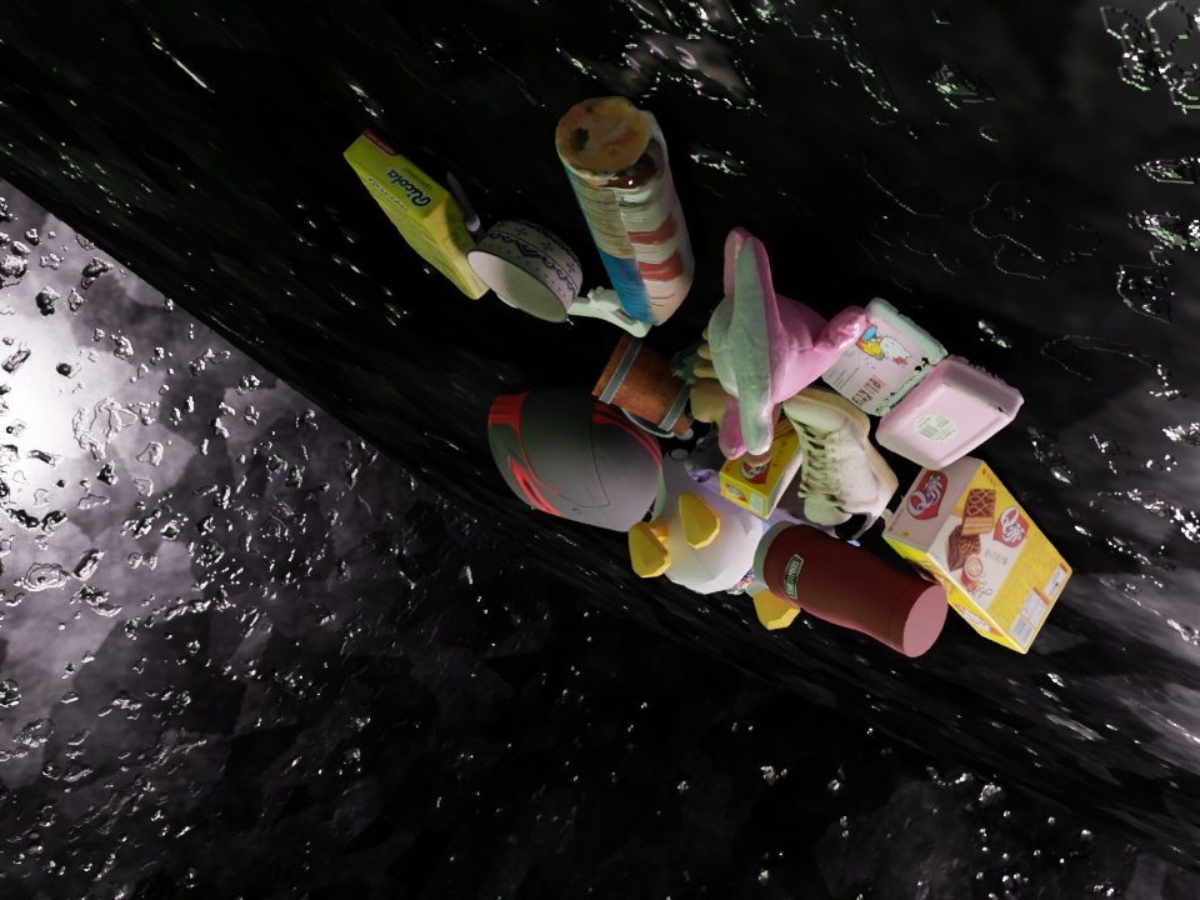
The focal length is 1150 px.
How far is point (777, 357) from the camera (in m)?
0.848
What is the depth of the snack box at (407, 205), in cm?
118.7
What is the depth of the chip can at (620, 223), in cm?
92.2
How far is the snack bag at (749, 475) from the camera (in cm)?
132.3
